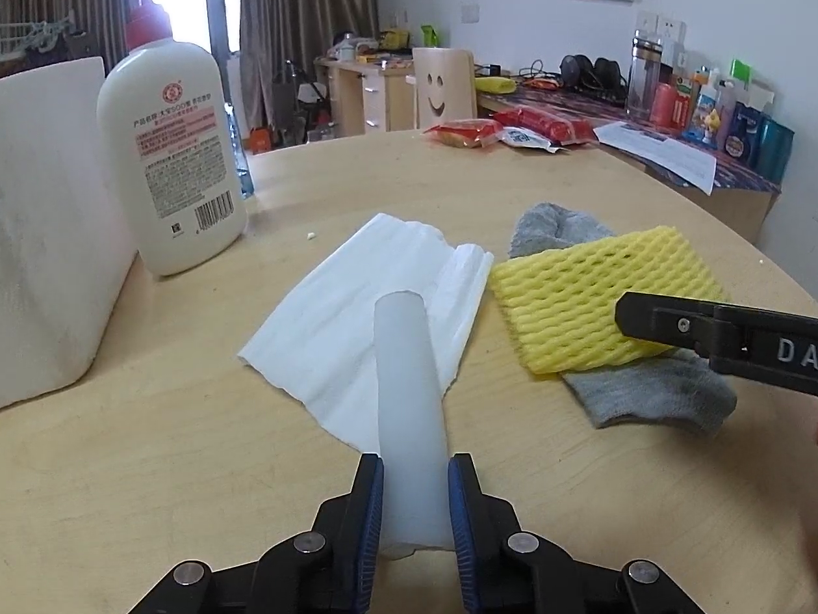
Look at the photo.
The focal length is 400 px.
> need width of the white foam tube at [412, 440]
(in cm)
2.2
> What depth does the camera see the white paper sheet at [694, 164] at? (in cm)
45.1
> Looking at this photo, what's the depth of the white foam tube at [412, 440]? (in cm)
13.0
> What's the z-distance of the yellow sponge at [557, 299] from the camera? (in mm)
160
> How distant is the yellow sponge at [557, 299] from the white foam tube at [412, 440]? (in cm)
8.5
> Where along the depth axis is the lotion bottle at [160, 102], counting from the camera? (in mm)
145
